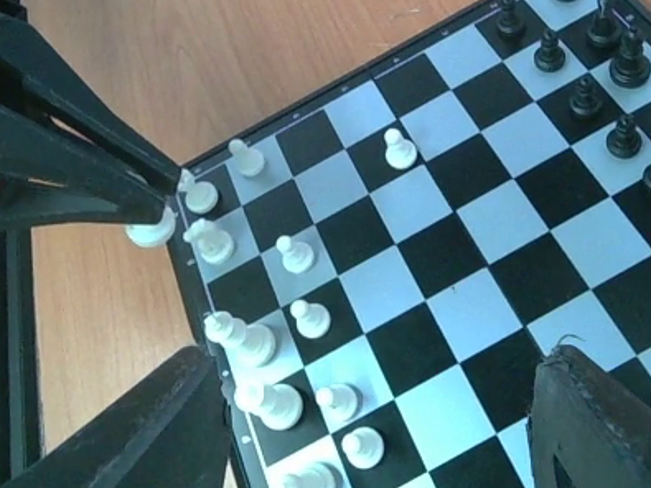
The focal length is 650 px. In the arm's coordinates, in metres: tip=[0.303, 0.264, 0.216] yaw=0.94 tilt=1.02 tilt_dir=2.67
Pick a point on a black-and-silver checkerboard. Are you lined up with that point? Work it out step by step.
Black-and-silver checkerboard: pixel (521, 239)
Spot straight below the gripper: (496, 486)
Offset right in the picture ≈ 0.019 m
Offset up in the picture ≈ 0.101 m
Picture right, in the arm's axes = (cos(yaw), sin(yaw)) = (cos(0.94), sin(0.94)) = (0.590, 0.808)
Picture up, in the arm's axes = (-sin(yaw), cos(yaw)) = (-0.808, 0.590)
Move = offset right × picture right + offset up × picture up = 0.019 × (0.590, 0.808) + 0.101 × (-0.808, 0.590) = (-0.070, 0.075) m
New position = tip + move = (0.303, 0.264) + (-0.070, 0.075) = (0.233, 0.339) m
Distance to move = √((-0.070)² + 0.075²) = 0.103 m
Lined up (within 0.02 m)? 0.103 ≥ 0.02, so no
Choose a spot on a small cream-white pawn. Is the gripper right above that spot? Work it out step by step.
Small cream-white pawn: pixel (297, 253)
Spot straight below the gripper: (496, 486)
Offset right in the picture ≈ -0.087 m
Offset up in the picture ≈ 0.102 m
Picture right, in the arm's axes = (cos(yaw), sin(yaw)) = (cos(0.94), sin(0.94)) = (0.590, 0.808)
Picture up, in the arm's axes = (-sin(yaw), cos(yaw)) = (-0.808, 0.590)
Move = offset right × picture right + offset up × picture up = -0.087 × (0.590, 0.808) + 0.102 × (-0.808, 0.590) = (-0.134, -0.010) m
New position = tip + move = (0.303, 0.264) + (-0.134, -0.010) = (0.169, 0.254) m
Distance to move = √((-0.134)² + (-0.010)²) = 0.134 m
Lined up (within 0.02 m)? 0.134 ≥ 0.02, so no
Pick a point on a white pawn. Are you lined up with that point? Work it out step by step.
White pawn: pixel (399, 154)
Spot straight below the gripper: (496, 486)
Offset right in the picture ≈ -0.035 m
Offset up in the picture ≈ 0.150 m
Picture right, in the arm's axes = (cos(yaw), sin(yaw)) = (cos(0.94), sin(0.94)) = (0.590, 0.808)
Picture up, in the arm's axes = (-sin(yaw), cos(yaw)) = (-0.808, 0.590)
Move = offset right × picture right + offset up × picture up = -0.035 × (0.590, 0.808) + 0.150 × (-0.808, 0.590) = (-0.142, 0.060) m
New position = tip + move = (0.303, 0.264) + (-0.142, 0.060) = (0.161, 0.324) m
Distance to move = √((-0.142)² + 0.060²) = 0.154 m
Lined up (within 0.02 m)? 0.154 ≥ 0.02, so no
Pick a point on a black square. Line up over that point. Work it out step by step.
Black square: pixel (650, 309)
Spot straight below the gripper: (496, 486)
Offset right in the picture ≈ 0.069 m
Offset up in the picture ≈ 0.065 m
Picture right, in the arm's axes = (cos(yaw), sin(yaw)) = (cos(0.94), sin(0.94)) = (0.590, 0.808)
Picture up, in the arm's axes = (-sin(yaw), cos(yaw)) = (-0.808, 0.590)
Move = offset right × picture right + offset up × picture up = 0.069 × (0.590, 0.808) + 0.065 × (-0.808, 0.590) = (-0.012, 0.094) m
New position = tip + move = (0.303, 0.264) + (-0.012, 0.094) = (0.291, 0.358) m
Distance to move = √((-0.012)² + 0.094²) = 0.095 m
Already lined up (within 0.02 m)? 0.095 ≥ 0.02, so no
